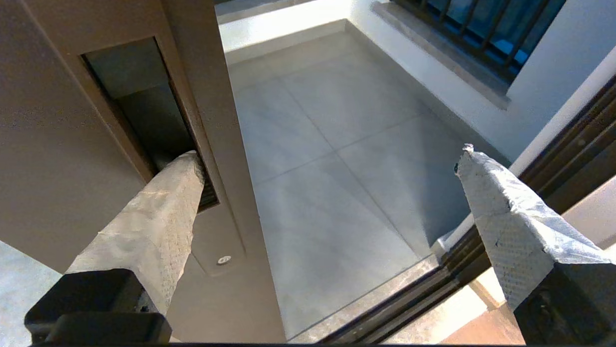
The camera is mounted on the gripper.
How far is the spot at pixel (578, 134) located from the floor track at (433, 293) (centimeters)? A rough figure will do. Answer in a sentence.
The direct distance between the spot at pixel (578, 134) and the floor track at (433, 293) works out to 65 centimeters.
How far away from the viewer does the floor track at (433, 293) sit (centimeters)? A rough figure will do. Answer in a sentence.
Along the camera's viewing axis, the floor track at (433, 293) is 106 centimeters out.
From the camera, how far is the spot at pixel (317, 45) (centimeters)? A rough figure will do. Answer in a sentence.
The spot at pixel (317, 45) appears at a camera distance of 184 centimeters.
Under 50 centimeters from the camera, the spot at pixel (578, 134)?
no
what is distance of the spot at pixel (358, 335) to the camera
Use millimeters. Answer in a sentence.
In camera coordinates, the spot at pixel (358, 335) has a depth of 982 millimeters.
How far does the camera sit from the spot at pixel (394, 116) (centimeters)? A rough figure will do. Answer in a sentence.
Measured from the camera, the spot at pixel (394, 116) is 154 centimeters away.
